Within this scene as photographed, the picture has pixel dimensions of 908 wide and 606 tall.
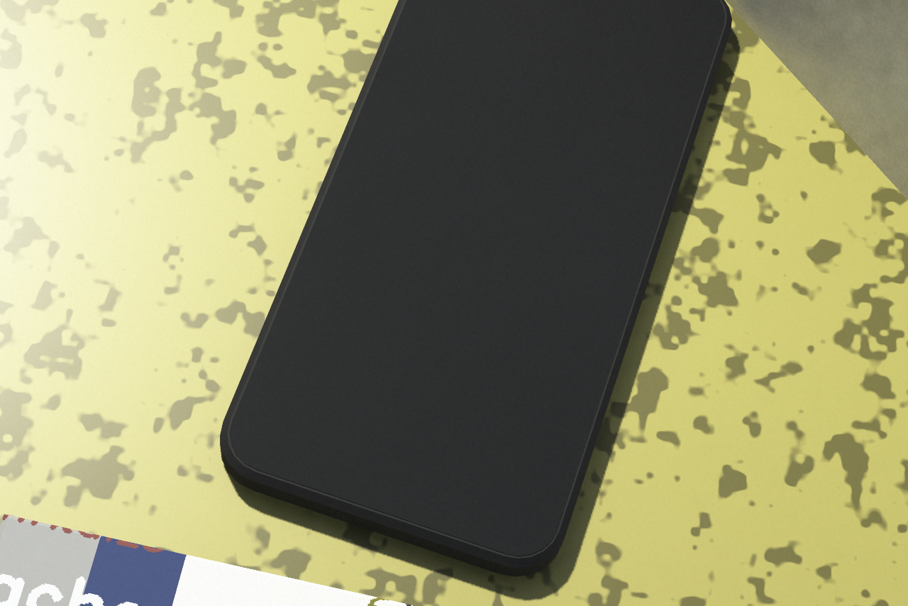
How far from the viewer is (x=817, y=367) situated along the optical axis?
508 millimetres

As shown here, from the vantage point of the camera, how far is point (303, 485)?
476 mm

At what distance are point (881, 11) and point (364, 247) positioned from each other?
12.3cm

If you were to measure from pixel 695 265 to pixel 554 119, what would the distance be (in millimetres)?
46

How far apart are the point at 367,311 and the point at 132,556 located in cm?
13.7

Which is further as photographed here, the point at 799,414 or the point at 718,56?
the point at 718,56

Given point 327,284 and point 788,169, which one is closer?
point 327,284

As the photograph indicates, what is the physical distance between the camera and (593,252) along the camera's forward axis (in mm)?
507

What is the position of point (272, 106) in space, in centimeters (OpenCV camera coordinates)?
(-4.1, -4.5, 52.7)

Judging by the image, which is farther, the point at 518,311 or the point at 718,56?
the point at 718,56

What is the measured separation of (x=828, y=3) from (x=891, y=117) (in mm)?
29

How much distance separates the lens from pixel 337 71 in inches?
20.98

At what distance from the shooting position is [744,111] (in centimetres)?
53.7

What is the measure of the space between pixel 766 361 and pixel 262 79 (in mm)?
131

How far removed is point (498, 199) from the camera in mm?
511

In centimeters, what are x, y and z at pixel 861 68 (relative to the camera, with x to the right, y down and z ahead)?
(9.1, -5.3, 51.8)

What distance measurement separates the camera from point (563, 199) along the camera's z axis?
0.513 m

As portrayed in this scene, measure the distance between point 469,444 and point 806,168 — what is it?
110 millimetres

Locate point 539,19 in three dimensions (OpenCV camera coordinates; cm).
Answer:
(2.0, -6.6, 53.4)

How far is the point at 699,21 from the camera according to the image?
0.538 metres

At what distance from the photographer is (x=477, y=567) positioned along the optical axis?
18.88 inches
